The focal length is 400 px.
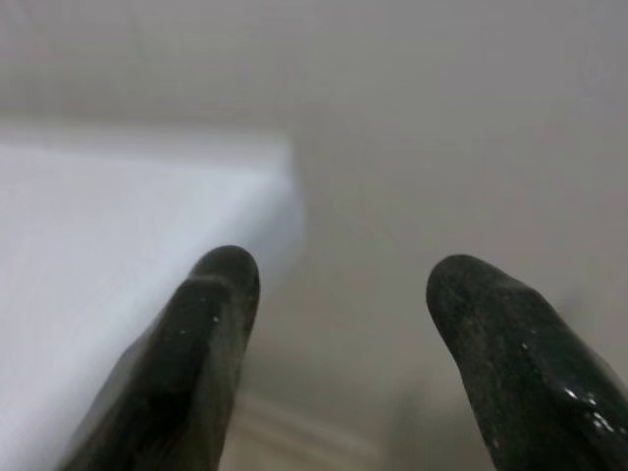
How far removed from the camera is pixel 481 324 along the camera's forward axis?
0.076 metres

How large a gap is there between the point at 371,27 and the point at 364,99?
0.053 m

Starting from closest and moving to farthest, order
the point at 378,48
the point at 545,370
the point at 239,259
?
the point at 545,370
the point at 239,259
the point at 378,48

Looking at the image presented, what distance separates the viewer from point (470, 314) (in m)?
0.081

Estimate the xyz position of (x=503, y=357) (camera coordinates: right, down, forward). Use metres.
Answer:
(0.032, 0.021, 0.067)

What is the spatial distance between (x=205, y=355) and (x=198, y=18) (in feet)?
1.179

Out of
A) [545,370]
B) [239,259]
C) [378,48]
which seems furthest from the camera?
[378,48]

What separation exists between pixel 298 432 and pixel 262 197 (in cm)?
72.1

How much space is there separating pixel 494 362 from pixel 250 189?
184mm

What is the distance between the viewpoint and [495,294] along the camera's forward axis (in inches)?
3.00

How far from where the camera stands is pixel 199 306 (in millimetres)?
68

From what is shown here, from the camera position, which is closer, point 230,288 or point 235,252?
point 230,288

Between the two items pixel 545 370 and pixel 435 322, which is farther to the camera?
pixel 435 322

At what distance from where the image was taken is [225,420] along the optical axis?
73mm

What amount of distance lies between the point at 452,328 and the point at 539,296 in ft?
0.070

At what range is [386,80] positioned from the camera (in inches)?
12.05

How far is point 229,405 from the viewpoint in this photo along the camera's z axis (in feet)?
0.247

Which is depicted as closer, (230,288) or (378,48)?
(230,288)

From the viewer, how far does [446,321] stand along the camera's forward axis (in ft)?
0.304

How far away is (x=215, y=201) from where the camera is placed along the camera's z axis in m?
0.227

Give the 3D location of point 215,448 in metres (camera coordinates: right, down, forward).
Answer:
(-0.017, 0.036, 0.067)

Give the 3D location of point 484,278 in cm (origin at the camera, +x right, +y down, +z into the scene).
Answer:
(3.5, 0.9, 8.4)

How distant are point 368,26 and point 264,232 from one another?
0.577 ft
